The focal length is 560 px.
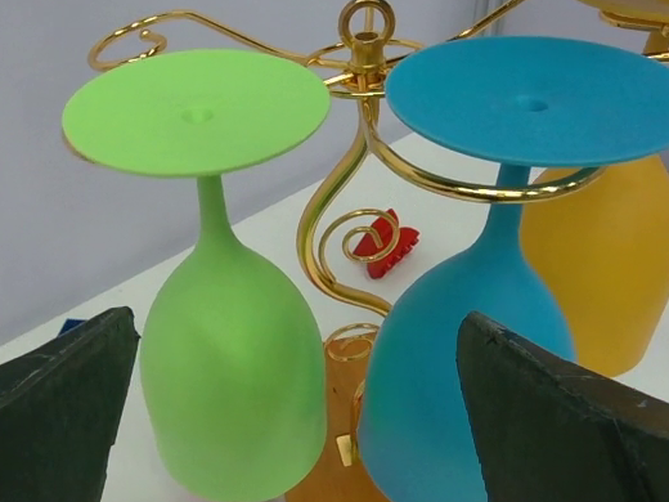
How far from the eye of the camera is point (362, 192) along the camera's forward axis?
2.314ft

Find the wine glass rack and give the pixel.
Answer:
[364, 58]

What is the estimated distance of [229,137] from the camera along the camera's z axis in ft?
0.48

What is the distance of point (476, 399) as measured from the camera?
13.3 cm

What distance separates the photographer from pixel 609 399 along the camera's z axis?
8.9 centimetres

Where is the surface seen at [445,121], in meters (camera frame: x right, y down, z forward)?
(0.027, -0.031, 0.138)

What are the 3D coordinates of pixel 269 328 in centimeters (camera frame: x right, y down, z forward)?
(-2.4, 2.8, 20.0)

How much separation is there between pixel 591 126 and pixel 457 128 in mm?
31

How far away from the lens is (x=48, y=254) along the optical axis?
1.762 feet

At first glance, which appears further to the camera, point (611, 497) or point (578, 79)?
point (578, 79)

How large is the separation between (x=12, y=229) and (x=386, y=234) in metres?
0.37

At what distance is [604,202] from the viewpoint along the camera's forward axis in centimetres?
24.6

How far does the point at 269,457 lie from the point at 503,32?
2.469ft

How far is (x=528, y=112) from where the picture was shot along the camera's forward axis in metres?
0.14

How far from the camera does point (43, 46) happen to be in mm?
446

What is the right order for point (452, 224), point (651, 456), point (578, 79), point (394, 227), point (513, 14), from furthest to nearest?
point (513, 14), point (452, 224), point (394, 227), point (578, 79), point (651, 456)

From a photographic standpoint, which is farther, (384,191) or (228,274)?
(384,191)

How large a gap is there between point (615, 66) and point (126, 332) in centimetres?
14.9
